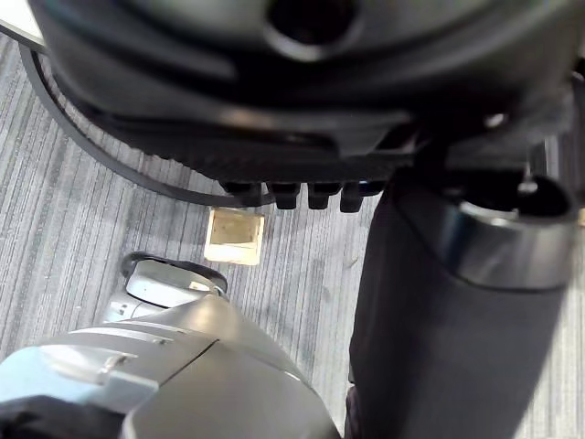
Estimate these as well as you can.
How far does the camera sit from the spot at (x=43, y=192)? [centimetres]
That's 52.8 centimetres.

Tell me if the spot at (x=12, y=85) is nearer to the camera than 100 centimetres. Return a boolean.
true

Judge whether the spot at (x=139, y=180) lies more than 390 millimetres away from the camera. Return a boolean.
true

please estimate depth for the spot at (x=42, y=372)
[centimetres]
The spot at (x=42, y=372) sits about 8.2 centimetres away.

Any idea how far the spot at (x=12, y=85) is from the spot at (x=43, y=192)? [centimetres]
~23.7 centimetres

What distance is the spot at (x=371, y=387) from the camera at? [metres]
The depth is 0.071 metres.

